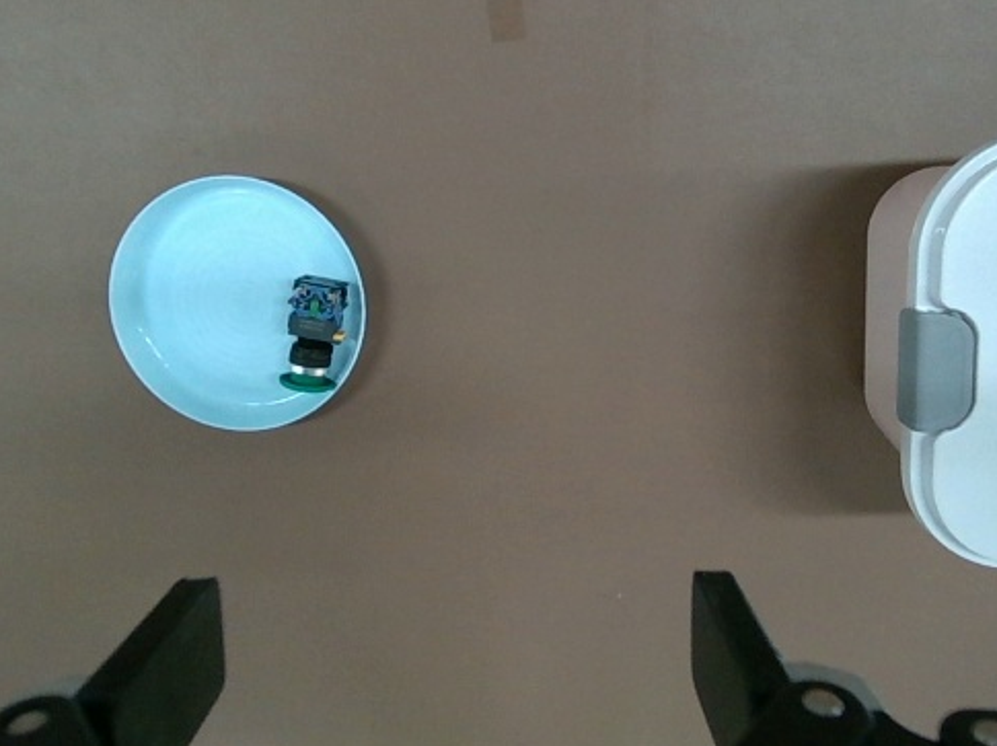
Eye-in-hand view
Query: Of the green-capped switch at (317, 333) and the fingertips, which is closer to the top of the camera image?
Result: the green-capped switch at (317, 333)
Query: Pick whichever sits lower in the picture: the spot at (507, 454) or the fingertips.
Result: the fingertips
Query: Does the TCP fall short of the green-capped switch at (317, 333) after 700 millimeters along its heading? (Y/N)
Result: N
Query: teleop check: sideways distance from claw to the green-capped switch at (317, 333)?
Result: left 4.9 inches
